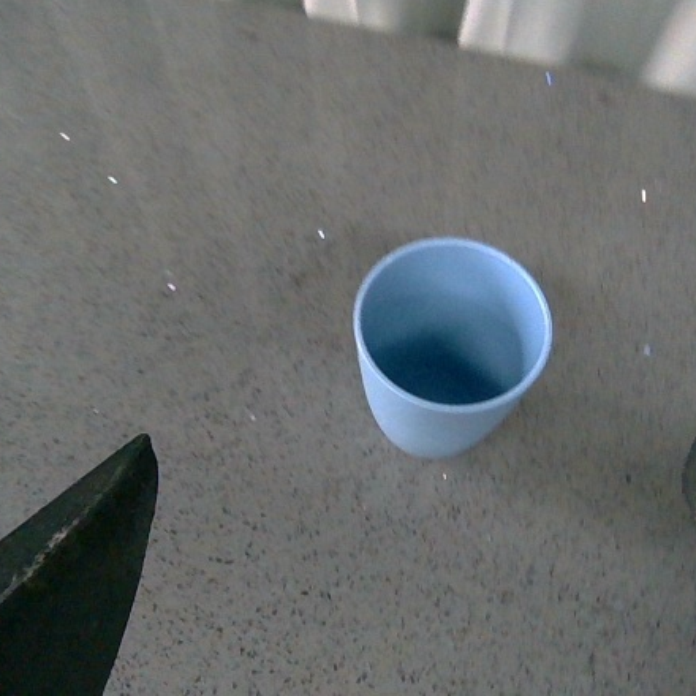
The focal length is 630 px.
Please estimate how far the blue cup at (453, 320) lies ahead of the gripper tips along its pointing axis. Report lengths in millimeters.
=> 193
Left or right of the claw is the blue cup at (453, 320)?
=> right
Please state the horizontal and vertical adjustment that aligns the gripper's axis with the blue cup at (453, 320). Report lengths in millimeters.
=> 40 right, then 84 down
